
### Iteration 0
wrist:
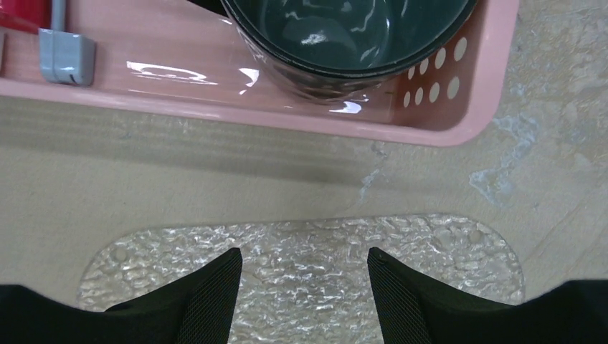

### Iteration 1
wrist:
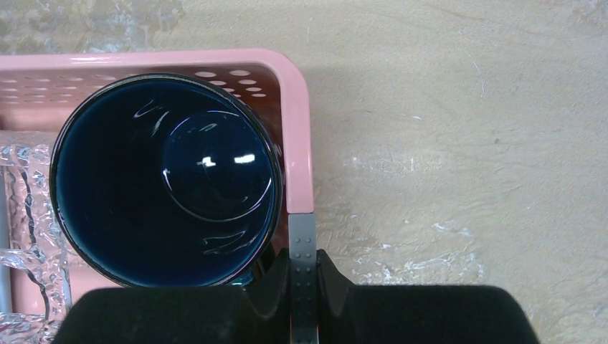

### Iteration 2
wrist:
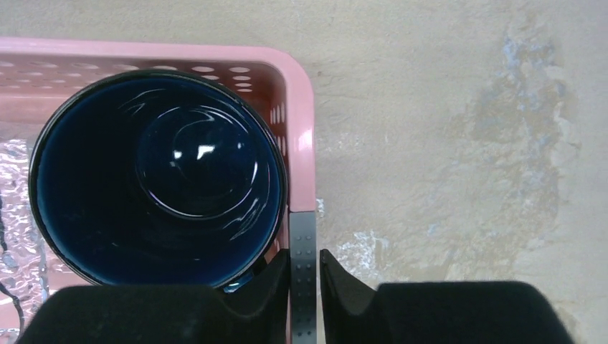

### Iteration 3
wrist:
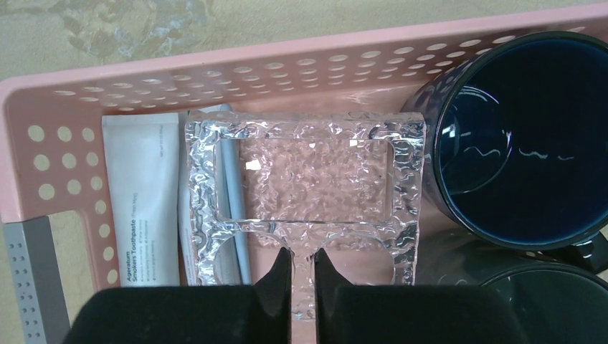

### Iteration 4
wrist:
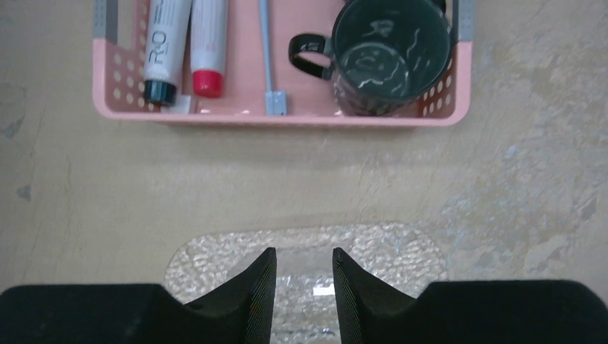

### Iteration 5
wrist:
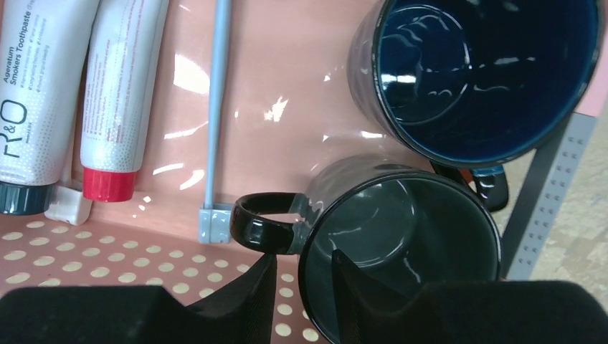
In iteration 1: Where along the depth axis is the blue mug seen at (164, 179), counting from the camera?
18.6 centimetres
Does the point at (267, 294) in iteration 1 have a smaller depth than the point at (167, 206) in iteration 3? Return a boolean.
true
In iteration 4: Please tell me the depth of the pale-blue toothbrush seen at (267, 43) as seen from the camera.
31.3 centimetres
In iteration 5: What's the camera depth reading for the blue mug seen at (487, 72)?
17.0 centimetres
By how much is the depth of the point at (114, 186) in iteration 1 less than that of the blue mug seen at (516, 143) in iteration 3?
4.4 centimetres
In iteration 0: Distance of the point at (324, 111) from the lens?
18.9 centimetres
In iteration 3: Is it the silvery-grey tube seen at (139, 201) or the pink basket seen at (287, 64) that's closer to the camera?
the pink basket
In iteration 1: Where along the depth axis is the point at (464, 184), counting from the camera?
20.6 centimetres
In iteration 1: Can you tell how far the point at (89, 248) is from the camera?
12.5 centimetres
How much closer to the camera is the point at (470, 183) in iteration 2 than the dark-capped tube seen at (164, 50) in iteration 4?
5.0 centimetres
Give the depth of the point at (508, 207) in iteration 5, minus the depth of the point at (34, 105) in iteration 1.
-3.8 centimetres
